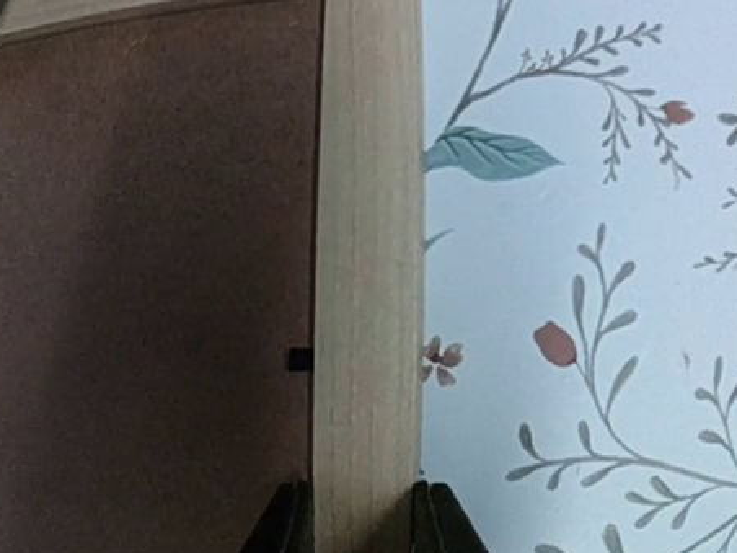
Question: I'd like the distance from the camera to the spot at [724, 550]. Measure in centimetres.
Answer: 10.6 cm

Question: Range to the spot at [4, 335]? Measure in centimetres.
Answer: 11.1 cm

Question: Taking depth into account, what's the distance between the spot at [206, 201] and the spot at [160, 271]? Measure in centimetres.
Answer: 1.7 cm

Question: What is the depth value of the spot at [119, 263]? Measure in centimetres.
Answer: 10.7 cm

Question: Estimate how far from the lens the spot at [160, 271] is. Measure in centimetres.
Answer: 10.6 cm

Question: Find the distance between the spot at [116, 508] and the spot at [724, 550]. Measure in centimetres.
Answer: 14.1 cm

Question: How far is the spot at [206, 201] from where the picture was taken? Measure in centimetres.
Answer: 10.5 cm

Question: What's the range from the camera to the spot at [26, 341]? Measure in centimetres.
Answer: 11.0 cm

